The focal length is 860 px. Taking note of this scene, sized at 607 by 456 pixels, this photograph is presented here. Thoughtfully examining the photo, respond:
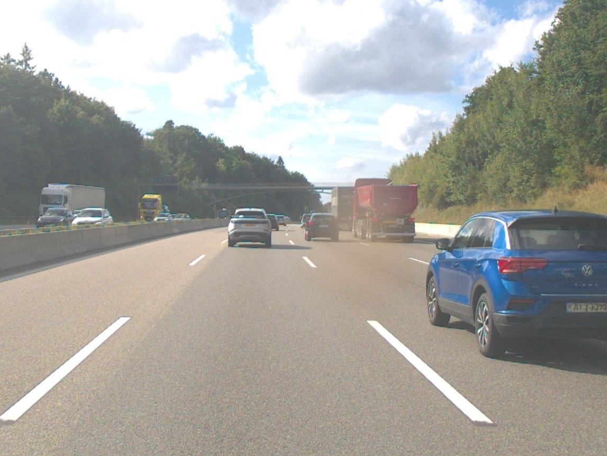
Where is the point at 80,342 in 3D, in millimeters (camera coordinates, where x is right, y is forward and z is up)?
(-2598, 9906, -1270)

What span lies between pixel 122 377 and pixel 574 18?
7627 cm

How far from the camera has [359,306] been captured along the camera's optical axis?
14.1m

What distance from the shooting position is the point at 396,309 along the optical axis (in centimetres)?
1380

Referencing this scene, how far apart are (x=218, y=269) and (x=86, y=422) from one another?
1649 cm

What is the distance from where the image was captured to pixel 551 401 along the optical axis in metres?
7.24

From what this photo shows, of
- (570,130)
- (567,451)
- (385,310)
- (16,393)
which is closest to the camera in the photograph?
(567,451)

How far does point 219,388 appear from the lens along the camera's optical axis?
293 inches

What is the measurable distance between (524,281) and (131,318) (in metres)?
6.01

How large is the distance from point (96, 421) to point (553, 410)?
3.53 meters

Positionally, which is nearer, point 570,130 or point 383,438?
point 383,438

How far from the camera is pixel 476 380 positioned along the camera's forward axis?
26.6 feet

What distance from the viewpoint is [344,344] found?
1024 centimetres

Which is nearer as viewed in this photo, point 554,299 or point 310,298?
point 554,299

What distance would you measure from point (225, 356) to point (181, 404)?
2.31 m

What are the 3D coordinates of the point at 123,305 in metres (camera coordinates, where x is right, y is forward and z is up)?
(-2.93, 13.80, -1.19)

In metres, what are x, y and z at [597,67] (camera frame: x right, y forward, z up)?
(21.53, 63.45, 11.20)

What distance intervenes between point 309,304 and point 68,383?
697cm

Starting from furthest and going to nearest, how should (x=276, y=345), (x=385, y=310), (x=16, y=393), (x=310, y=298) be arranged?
(x=310, y=298)
(x=385, y=310)
(x=276, y=345)
(x=16, y=393)

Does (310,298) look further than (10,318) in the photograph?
Yes

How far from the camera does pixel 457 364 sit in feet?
28.6

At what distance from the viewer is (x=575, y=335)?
7593 mm

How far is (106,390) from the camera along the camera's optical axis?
7.30m
